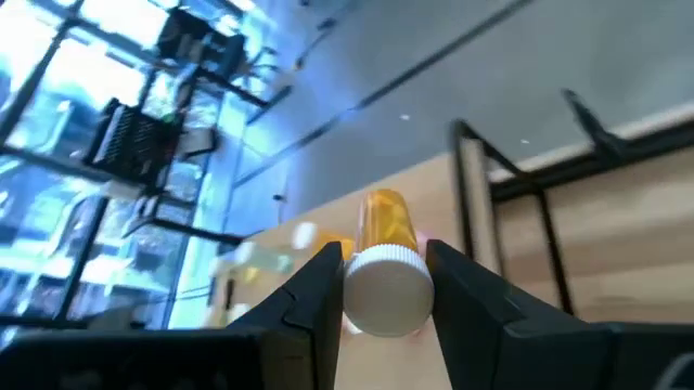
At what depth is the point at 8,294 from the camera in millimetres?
2790

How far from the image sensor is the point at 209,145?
12.996 feet

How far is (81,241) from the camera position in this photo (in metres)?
3.14

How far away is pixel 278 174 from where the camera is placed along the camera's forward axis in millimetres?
2752

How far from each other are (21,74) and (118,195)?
1.86 metres

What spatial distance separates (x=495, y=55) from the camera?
1621mm

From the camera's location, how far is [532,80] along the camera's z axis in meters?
1.44

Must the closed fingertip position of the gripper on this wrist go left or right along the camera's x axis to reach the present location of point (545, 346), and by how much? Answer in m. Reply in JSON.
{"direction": "right", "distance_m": 0.016}

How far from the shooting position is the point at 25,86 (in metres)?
3.16

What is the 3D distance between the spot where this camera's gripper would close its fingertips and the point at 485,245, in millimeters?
163

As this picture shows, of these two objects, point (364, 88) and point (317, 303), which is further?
point (364, 88)

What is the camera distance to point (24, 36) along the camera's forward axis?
3.24m

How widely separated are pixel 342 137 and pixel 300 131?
556 mm

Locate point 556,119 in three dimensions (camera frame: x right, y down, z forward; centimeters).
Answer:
(76.3, -28.5, 131.3)

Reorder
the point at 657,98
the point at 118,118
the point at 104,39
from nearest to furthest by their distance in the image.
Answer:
1. the point at 657,98
2. the point at 118,118
3. the point at 104,39

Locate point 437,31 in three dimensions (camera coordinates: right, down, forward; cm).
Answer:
(46.8, -91.8, 196.4)

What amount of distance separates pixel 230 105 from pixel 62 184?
1.85 metres

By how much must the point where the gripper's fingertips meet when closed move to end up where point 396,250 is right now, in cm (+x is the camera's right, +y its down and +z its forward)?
(0.1, -0.4, -1.4)

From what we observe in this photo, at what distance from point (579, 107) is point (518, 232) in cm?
14.5

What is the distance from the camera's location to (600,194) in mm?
348

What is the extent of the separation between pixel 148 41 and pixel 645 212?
4699mm

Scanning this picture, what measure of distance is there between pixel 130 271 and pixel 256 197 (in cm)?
151.5

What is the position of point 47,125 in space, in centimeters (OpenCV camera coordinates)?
(-283.2, -64.6, 319.9)

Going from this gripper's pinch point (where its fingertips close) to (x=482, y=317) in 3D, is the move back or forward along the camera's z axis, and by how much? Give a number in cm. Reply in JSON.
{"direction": "back", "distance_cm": 4.3}

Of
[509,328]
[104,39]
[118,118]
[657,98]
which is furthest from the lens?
[104,39]

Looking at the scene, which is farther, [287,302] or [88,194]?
[88,194]

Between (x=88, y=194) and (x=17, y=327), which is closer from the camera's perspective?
(x=17, y=327)
